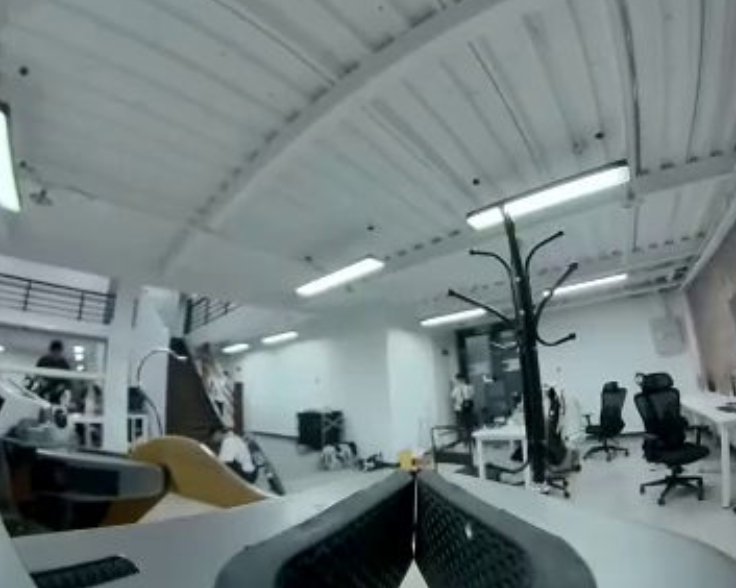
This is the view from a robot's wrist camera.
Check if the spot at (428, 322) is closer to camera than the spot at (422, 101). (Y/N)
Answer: N
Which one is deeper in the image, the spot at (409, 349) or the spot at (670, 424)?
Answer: the spot at (409, 349)
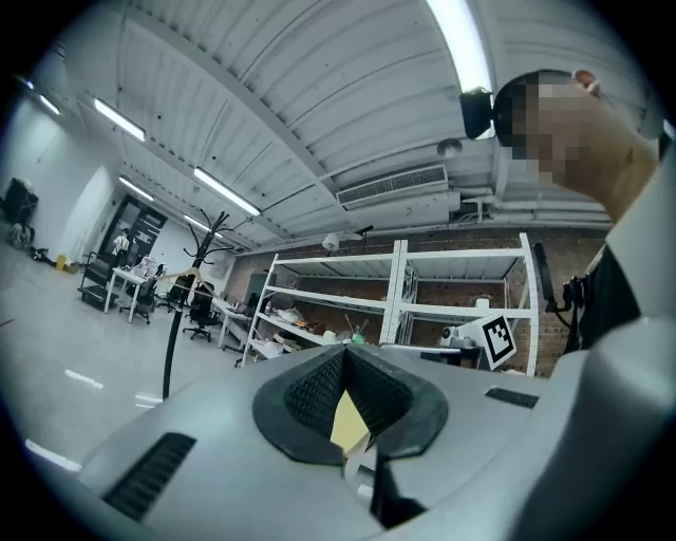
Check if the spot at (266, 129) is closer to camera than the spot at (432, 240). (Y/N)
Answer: Y
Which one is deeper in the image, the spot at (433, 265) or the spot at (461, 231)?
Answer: the spot at (461, 231)
